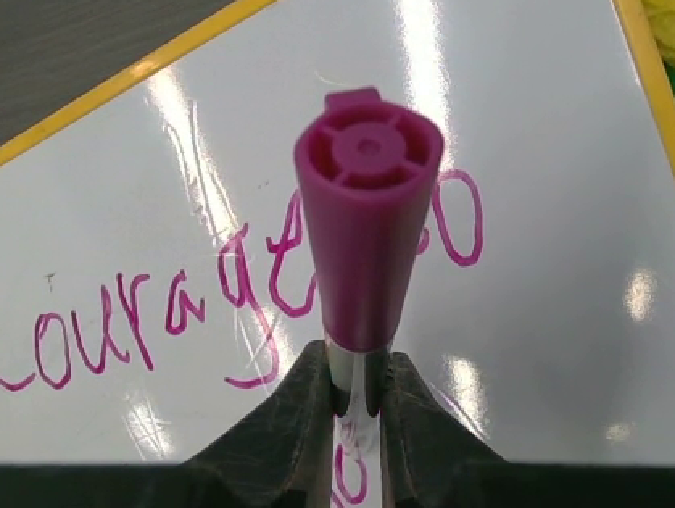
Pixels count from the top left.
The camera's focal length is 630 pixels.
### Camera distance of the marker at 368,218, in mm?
60 mm

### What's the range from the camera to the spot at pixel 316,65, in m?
0.184 m

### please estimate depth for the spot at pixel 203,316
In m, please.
0.215 m

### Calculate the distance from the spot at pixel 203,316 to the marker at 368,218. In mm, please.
164 mm

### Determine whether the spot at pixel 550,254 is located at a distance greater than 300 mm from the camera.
No

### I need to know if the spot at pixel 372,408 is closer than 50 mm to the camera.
No

